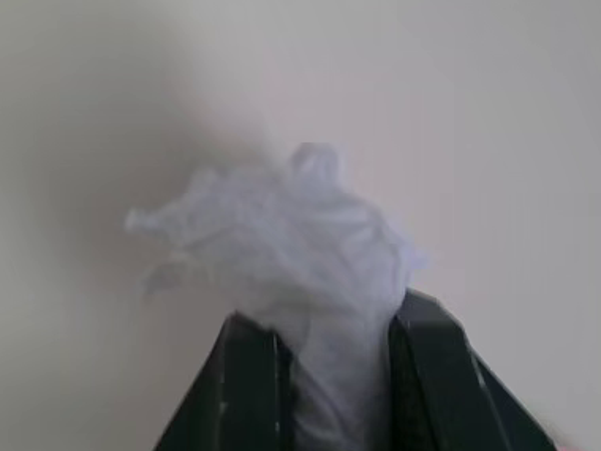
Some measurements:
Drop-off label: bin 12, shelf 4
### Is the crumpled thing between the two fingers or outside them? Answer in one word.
Between

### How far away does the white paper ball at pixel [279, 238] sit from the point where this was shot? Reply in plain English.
Relative to the camera, the white paper ball at pixel [279, 238] sits at a depth of 3.1 inches.

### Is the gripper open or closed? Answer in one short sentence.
The gripper is closed on something.

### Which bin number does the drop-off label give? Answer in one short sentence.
The label gives bin 12.

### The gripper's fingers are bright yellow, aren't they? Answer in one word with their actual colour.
Black

